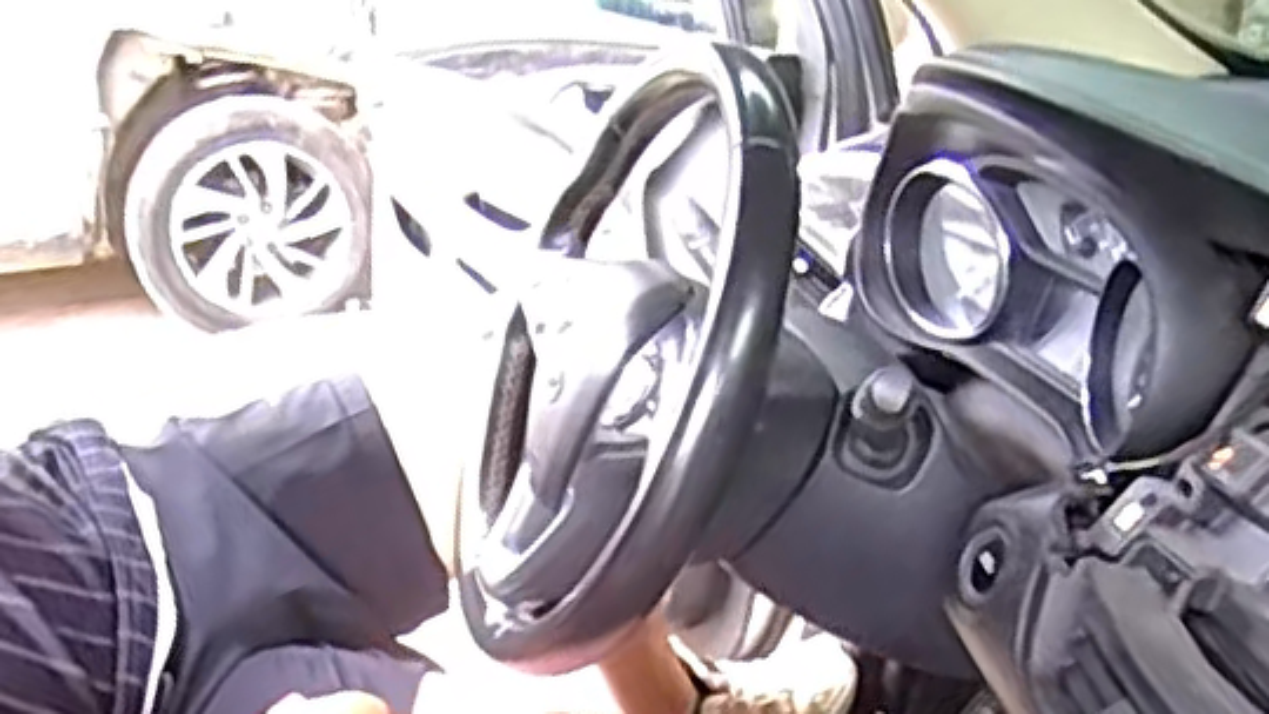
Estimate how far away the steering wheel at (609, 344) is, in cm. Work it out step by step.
Opposite edges: (717, 42), (547, 669)
Real span: about 37.2 cm
Apparent span = sqrt((717 - 547)^2 + (669 - 42)^2) = 650 px
Focal length: about 1320 px
Depth = focal length * real span / apparent span = 1320 * 37.2 / 650 = 75.5 cm
